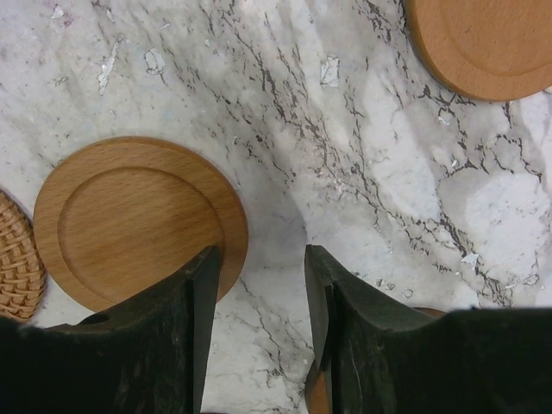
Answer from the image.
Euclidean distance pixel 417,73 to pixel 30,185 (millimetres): 167
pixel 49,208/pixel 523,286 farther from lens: pixel 523,286
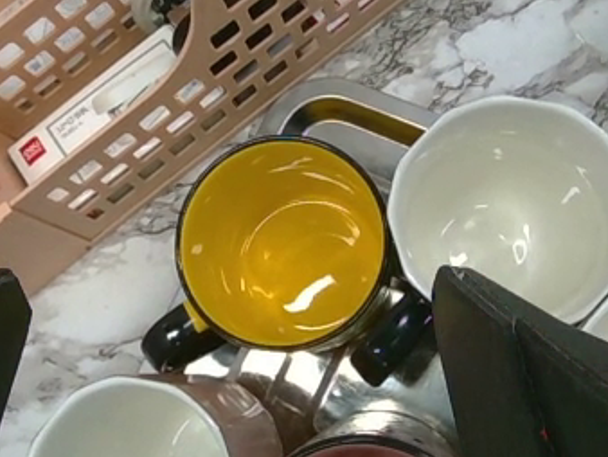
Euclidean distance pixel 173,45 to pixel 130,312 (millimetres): 143
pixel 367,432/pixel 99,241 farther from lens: pixel 99,241
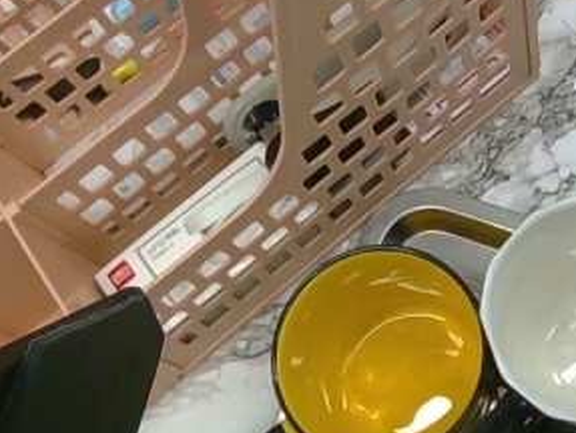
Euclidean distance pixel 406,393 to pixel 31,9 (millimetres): 329
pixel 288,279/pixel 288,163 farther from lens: pixel 288,279
